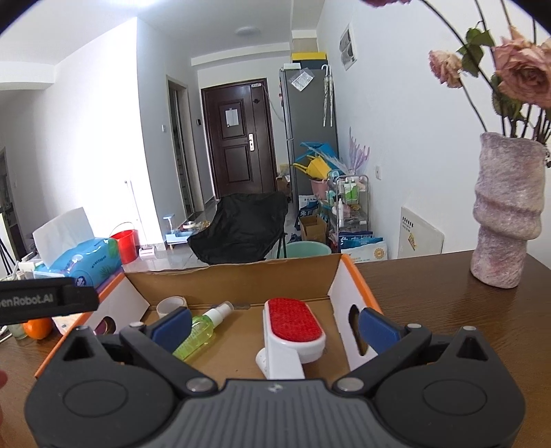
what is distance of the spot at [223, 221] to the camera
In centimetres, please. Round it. 162 cm
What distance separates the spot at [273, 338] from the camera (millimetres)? 211 mm
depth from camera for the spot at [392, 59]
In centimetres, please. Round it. 97 cm
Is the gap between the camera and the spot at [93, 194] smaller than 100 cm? No
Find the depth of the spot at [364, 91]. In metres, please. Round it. 1.50 m
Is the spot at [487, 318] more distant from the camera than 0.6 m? No
